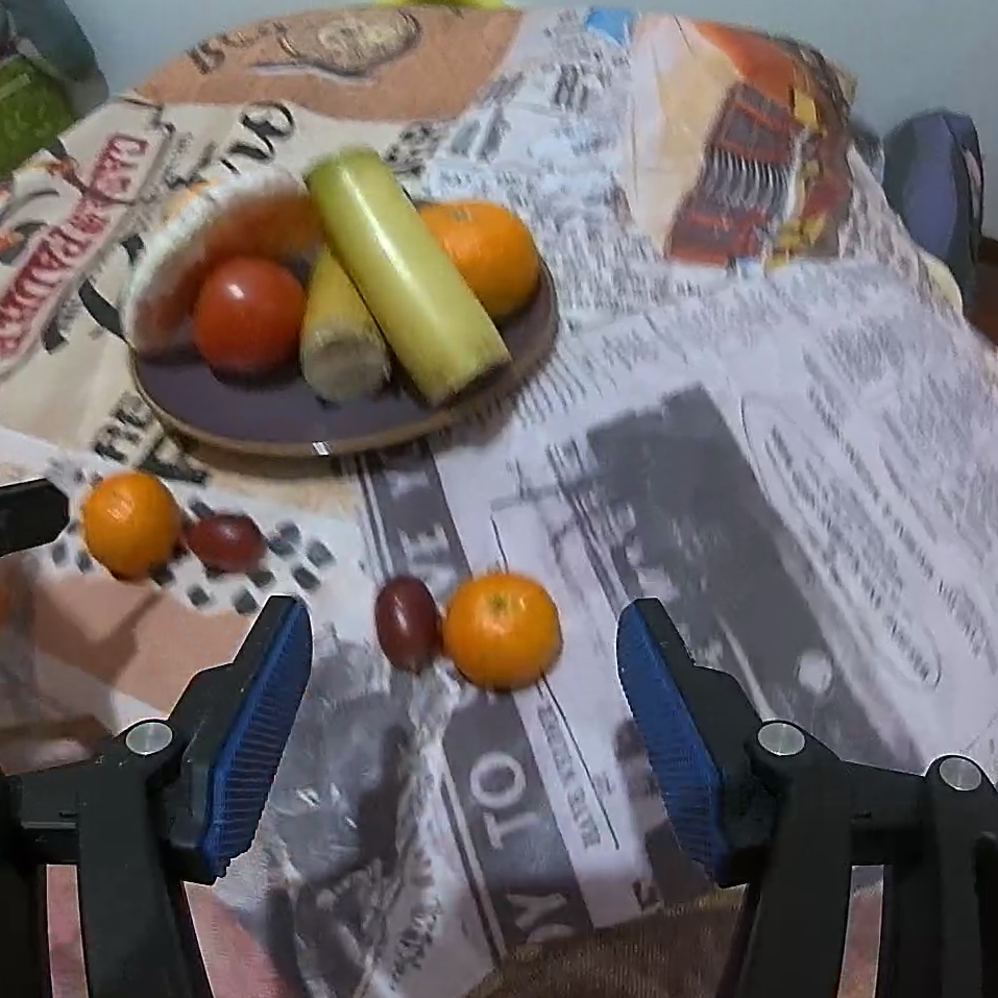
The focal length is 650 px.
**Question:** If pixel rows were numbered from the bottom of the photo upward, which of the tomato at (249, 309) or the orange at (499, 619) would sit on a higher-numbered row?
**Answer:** The tomato.

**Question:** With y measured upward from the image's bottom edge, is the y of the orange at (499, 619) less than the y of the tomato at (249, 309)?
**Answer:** Yes.

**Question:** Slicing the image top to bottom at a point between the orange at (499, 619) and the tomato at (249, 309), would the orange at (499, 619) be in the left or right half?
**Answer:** Right.

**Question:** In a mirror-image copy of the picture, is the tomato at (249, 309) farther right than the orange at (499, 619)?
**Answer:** Yes.

